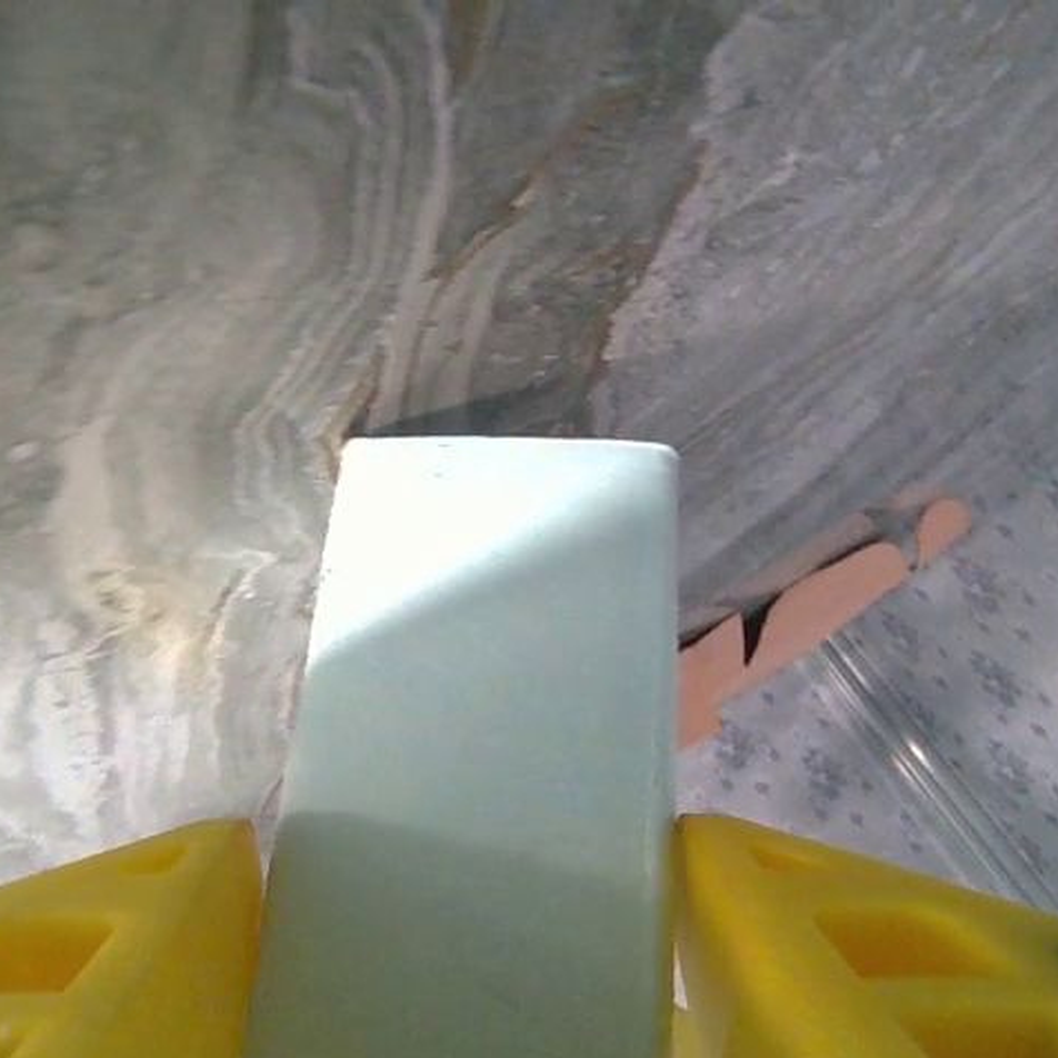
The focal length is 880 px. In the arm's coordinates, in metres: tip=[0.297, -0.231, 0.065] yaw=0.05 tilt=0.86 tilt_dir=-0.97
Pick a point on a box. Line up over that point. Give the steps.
Box: at (483, 690)
Spot straight below the gripper: (252, 496)
Error right in the image ~ 0.011 m
Error up in the image ~ 0.012 m (as if seen from straight overhead; perspective puts the point's pixel below the landing spot)
Image right, in the arm's axes = (cos(yaw), sin(yaw)) = (cos(0.05), sin(0.05)) = (0.999, 0.050)
Image up, in the arm's axes = (-sin(yaw), cos(yaw)) = (-0.050, 0.999)
Move = error right * image right + error up * image up = 0.011 * (0.999, 0.050) + 0.012 * (-0.050, 0.999) = (0.010, 0.013) m
New position = tip + move = (0.297, -0.231) + (0.010, 0.013) = (0.307, -0.218) m
Length of the move = sqrt(0.010**2 + 0.013**2) = 0.016 m
Already lined up (within 0.02 m)? 0.016 < 0.02, so yes
